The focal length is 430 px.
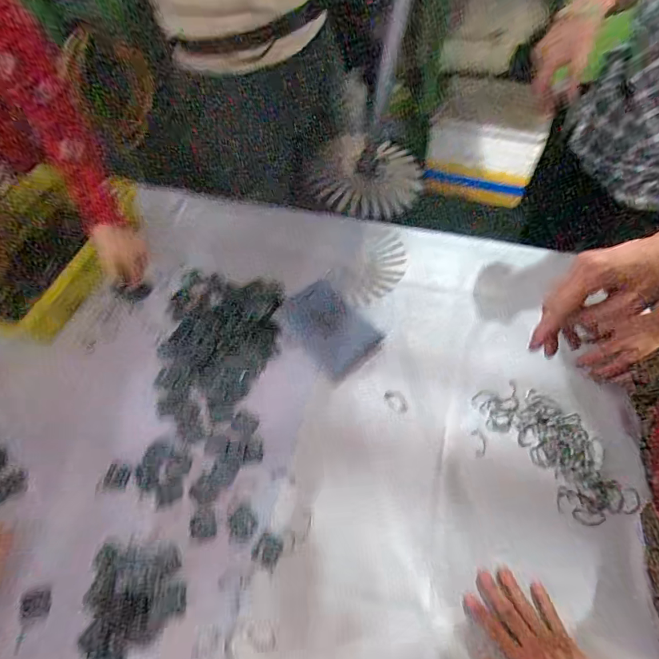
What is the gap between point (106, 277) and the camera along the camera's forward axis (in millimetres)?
775

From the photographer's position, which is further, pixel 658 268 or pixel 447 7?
pixel 447 7

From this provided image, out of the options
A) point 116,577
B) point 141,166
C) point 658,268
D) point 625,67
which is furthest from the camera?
point 141,166

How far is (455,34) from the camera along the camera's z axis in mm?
1115

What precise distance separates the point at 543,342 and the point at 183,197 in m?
0.82

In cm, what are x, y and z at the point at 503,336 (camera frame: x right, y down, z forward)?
(28.6, 1.1, 70.8)

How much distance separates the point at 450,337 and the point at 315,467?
1.002 ft

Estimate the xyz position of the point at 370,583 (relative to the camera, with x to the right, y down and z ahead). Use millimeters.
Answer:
(53, 329, 559)

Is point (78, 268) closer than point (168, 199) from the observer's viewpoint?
Yes

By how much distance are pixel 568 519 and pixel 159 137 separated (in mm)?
965

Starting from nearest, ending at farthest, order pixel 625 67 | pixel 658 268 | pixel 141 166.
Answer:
pixel 658 268 < pixel 625 67 < pixel 141 166

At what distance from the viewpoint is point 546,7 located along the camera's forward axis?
4.160ft

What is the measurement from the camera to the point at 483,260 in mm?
805

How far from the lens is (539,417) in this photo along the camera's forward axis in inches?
25.39

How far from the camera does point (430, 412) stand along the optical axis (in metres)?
0.67

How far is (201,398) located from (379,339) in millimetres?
305

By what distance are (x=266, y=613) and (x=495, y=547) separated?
1.011 feet

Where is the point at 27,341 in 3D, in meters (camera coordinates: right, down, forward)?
(-0.513, 0.020, 0.733)

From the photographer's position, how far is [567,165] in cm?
78.4

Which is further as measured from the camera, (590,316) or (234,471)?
(234,471)

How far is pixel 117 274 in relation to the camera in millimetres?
780

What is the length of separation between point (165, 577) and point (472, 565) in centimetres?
40.3

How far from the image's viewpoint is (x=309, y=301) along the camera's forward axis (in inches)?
29.90
